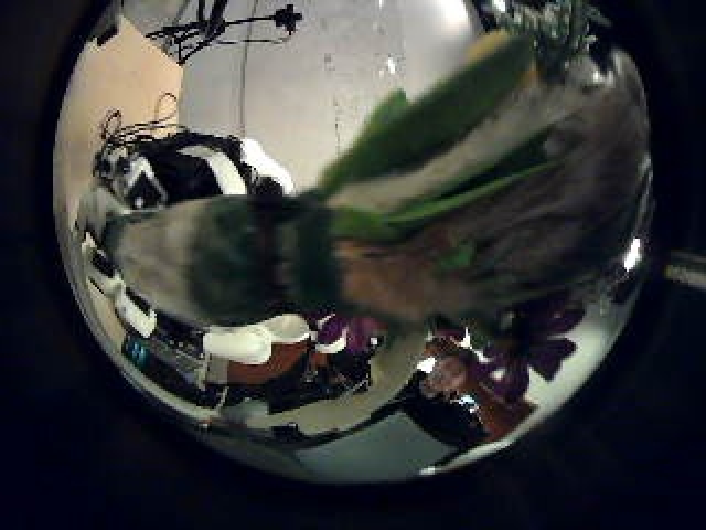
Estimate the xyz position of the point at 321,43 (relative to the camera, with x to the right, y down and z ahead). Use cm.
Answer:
(-25.7, -101.5, 100.9)

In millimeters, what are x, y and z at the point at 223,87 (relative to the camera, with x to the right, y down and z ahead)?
(-882, -617, 835)

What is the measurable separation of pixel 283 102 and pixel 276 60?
0.329 m

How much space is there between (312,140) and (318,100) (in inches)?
11.13

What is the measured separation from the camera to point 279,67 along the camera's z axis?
949 mm

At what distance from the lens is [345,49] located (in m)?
1.067

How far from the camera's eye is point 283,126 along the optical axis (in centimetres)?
101.7

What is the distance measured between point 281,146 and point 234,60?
733mm

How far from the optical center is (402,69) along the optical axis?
121.0 centimetres

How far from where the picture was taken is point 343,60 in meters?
1.076

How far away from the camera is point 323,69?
104.8 centimetres

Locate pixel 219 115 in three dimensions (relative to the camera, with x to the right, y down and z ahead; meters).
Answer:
(-0.891, -0.415, 0.856)

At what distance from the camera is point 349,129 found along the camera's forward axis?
3.815 ft

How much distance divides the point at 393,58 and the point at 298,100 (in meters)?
0.855

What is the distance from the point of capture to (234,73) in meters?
0.849

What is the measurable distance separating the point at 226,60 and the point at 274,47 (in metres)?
0.362

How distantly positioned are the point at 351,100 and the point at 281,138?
1.840 ft

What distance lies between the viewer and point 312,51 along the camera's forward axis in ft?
3.290
